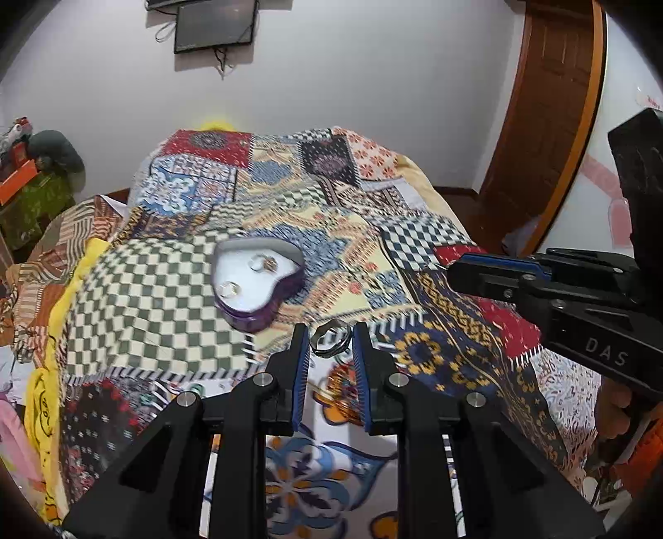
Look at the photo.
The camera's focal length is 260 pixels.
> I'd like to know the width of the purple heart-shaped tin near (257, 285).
9.2 cm
